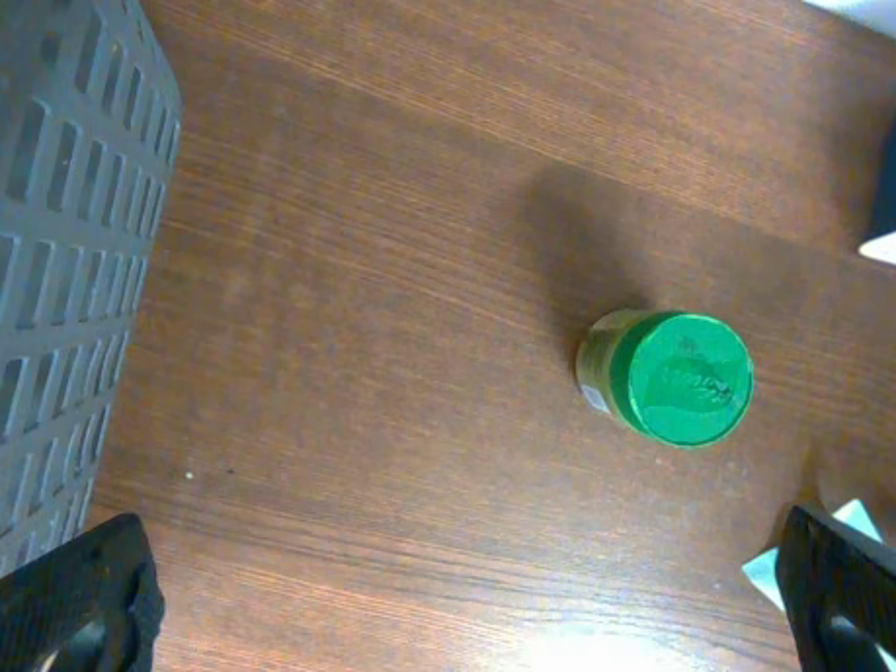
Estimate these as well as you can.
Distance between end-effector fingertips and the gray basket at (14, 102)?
0.160 m from the fingertips.

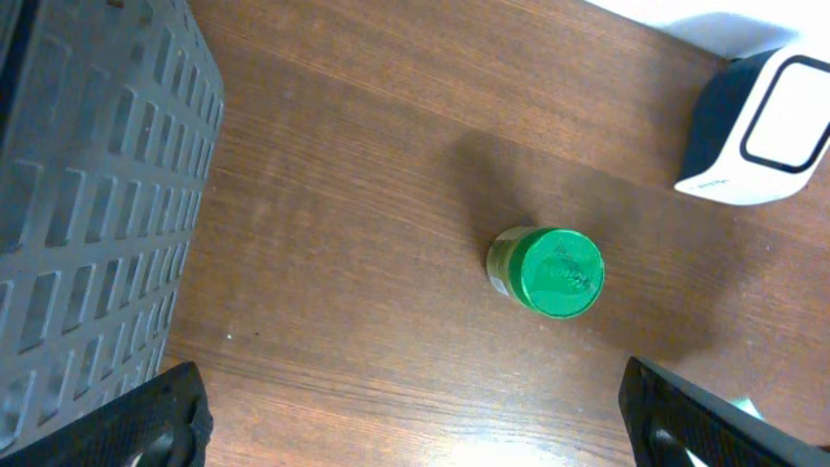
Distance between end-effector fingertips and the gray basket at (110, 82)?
0.158 m from the fingertips.

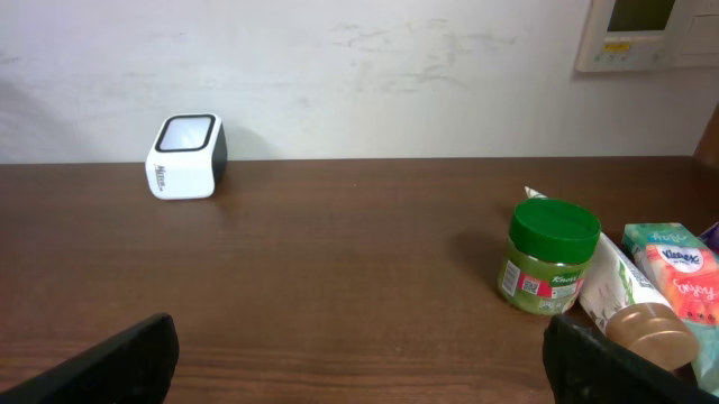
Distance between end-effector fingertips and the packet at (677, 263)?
0.362 m from the fingertips.

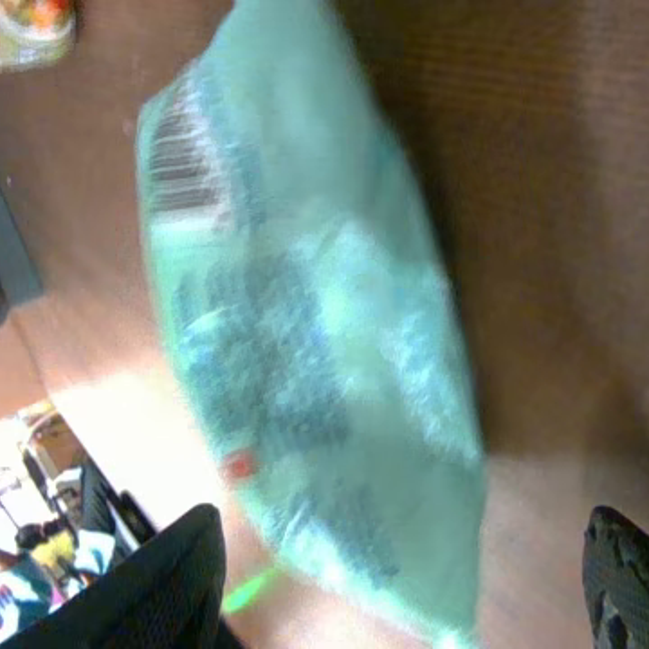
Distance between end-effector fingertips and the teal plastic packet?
0.034 m from the fingertips.

